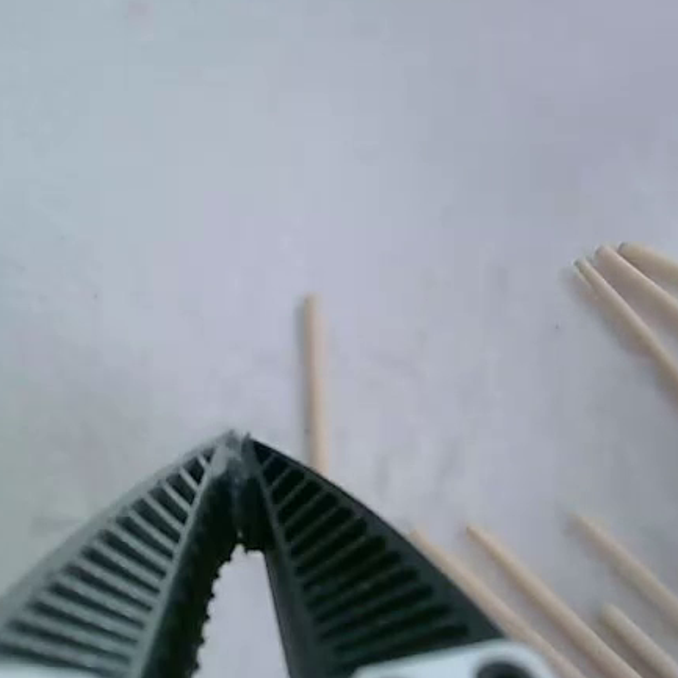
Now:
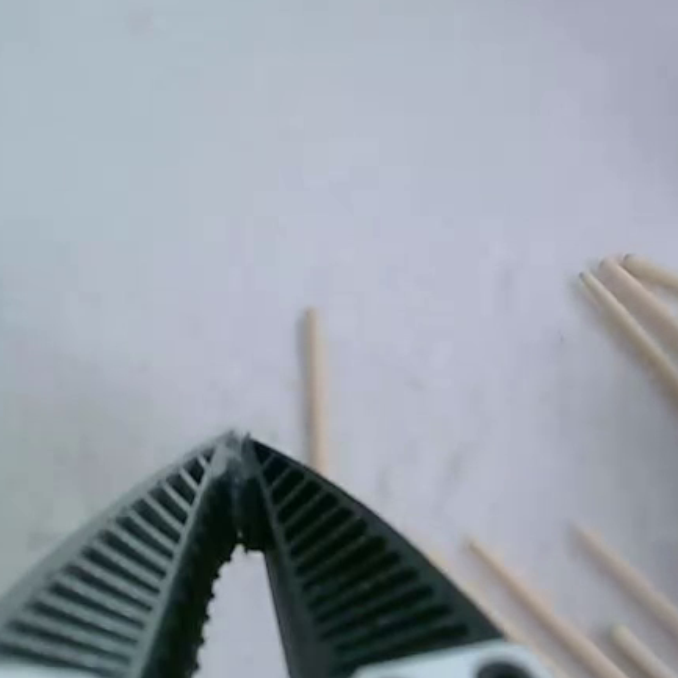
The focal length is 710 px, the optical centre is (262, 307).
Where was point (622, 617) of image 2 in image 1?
[616, 600]
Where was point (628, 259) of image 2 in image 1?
[624, 247]
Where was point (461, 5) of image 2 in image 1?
out of view
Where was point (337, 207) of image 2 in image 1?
[336, 197]
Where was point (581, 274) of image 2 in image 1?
[577, 263]
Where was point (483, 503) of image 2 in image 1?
[479, 489]
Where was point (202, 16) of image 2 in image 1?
[202, 7]
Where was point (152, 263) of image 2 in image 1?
[153, 254]
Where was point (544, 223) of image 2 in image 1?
[541, 212]
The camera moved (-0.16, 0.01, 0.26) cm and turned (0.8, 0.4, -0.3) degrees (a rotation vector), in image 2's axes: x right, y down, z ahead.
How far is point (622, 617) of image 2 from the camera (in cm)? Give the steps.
In image 1: (616, 600)
Lens distortion: small
Corrected for the turn = (616, 600) rotated by (-0.8, -0.4, 0.3) degrees = (610, 612)
Shift in x = 610 - 622 = -12 px
Pixels from centre = 610 - 262 = 348 px
Depth = (focal length * move right - pixels from centre * move ahead) / shift = (710 * (-0.16) - 348 * 0.26) / (-12) = (-113.6 - 90.48) / (-12) = -204.08 / (-12) = 17.0 cm
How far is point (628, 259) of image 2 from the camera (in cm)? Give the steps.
In image 1: (624, 247)
Lens distortion: small
Corrected for the turn = (624, 247) rotated by (-0.8, -0.4, 0.3) degrees = (618, 259)
Shift in x = 618 - 628 = -10 px
Pixels from centre = 618 - 262 = 356 px
Depth = (focal length * move right - pixels from centre * move ahead) / shift = (710 * (-0.16) - 356 * 0.26) / (-10) = (-113.6 - 92.56) / (-10) = -206.16 / (-10) = 20.6 cm
